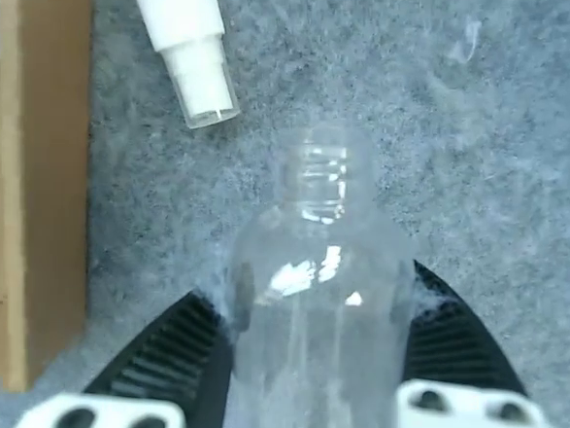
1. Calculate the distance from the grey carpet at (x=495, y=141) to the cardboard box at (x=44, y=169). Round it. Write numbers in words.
Fourteen centimetres.
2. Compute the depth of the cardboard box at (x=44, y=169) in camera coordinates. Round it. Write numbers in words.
Thirteen centimetres.
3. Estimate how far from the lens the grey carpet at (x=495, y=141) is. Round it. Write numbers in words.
Fifteen centimetres.
